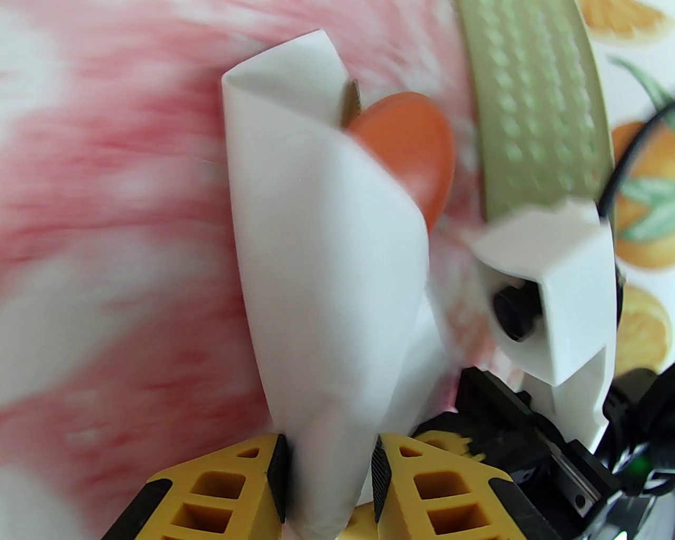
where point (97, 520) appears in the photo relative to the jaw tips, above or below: below
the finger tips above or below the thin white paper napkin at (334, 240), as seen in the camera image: below
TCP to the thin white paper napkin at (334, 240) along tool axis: 6 mm
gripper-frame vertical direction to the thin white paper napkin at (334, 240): up
